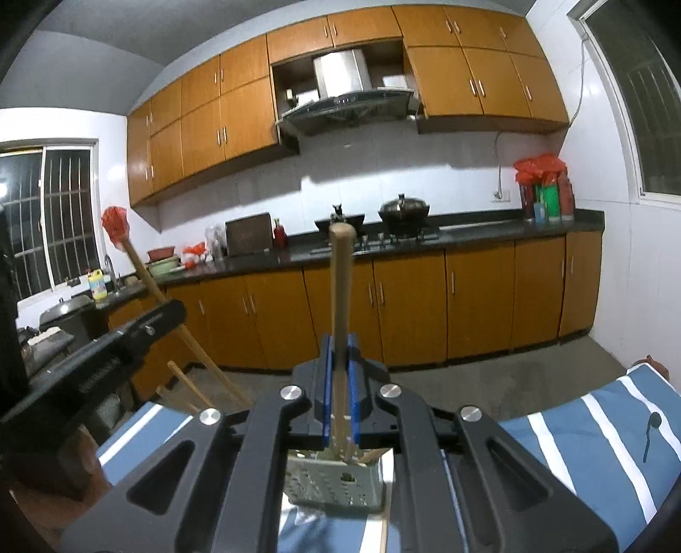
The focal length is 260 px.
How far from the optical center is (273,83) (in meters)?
1.338

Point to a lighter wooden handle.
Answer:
[340, 289]

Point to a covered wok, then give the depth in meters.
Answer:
(404, 208), 1.385 meters

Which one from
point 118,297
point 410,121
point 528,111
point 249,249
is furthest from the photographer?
point 249,249

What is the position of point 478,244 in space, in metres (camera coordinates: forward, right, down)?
(1.198, 0.715, -0.167)

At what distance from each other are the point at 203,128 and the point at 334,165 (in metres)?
1.035

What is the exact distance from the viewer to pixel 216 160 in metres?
1.542

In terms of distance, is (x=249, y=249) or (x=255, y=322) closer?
(x=255, y=322)

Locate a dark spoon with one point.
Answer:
(652, 422)

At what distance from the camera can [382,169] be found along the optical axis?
171.8cm

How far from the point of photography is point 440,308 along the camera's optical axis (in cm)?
132.6

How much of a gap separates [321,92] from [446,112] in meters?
0.792

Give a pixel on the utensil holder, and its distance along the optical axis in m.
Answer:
(336, 485), 0.210 m

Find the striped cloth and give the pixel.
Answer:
(596,433)

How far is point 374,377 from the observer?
0.282 ft

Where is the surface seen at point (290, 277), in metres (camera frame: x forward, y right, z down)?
(1.428, -0.268, 0.003)

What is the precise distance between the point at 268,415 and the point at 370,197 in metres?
1.839

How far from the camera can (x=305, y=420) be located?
6.7cm

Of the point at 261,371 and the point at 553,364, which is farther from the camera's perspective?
the point at 261,371

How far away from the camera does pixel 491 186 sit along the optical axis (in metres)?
1.585

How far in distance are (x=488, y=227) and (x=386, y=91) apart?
1.030 metres

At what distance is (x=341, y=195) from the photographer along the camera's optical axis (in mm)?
1819
